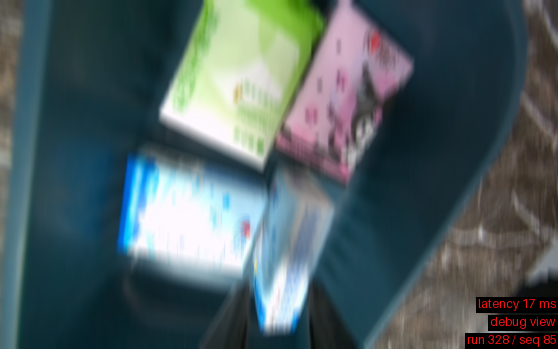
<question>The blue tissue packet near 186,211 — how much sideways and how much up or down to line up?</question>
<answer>4.9 cm left; 2.6 cm up.</answer>
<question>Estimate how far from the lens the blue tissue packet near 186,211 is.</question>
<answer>10.4 cm.</answer>
